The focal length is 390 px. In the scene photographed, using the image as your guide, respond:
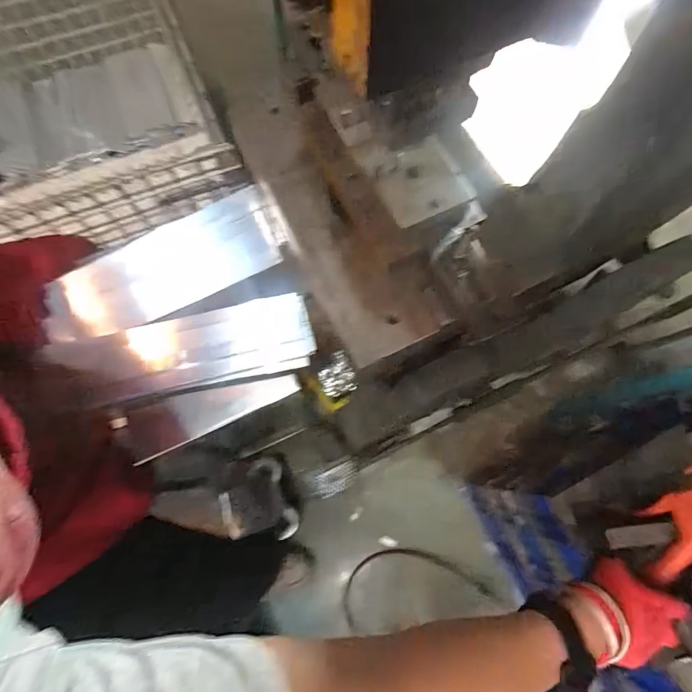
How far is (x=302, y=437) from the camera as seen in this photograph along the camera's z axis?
1.013m

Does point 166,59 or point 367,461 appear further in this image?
point 166,59

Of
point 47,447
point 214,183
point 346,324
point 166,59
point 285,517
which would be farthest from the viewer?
point 166,59

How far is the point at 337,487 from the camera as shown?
31.42 inches

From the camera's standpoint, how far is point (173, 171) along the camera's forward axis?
2.410 ft

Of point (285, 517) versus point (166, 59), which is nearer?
point (285, 517)

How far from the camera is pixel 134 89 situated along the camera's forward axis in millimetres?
1197

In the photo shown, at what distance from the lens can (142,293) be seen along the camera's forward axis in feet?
1.879

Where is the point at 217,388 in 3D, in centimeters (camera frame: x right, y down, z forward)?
(-17.3, 5.7, 52.3)

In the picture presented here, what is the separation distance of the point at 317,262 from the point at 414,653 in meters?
0.357

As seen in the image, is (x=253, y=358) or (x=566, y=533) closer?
(x=253, y=358)

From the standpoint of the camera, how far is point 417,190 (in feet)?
1.186

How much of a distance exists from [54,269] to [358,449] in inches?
26.11

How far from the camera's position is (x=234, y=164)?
747mm

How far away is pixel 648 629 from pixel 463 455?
0.623m

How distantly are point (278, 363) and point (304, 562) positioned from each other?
631 mm

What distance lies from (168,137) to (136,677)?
1.268 meters

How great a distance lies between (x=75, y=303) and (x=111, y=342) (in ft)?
0.395

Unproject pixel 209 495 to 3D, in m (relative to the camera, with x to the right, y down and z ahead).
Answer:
(-0.309, 0.338, 0.879)

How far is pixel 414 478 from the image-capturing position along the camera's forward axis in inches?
38.37

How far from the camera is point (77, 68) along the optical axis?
1106 millimetres

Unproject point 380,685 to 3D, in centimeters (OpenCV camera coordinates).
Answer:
(2.3, 22.9, 26.1)

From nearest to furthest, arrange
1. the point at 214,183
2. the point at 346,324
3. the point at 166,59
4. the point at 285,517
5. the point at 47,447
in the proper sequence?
the point at 346,324 < the point at 47,447 < the point at 214,183 < the point at 285,517 < the point at 166,59
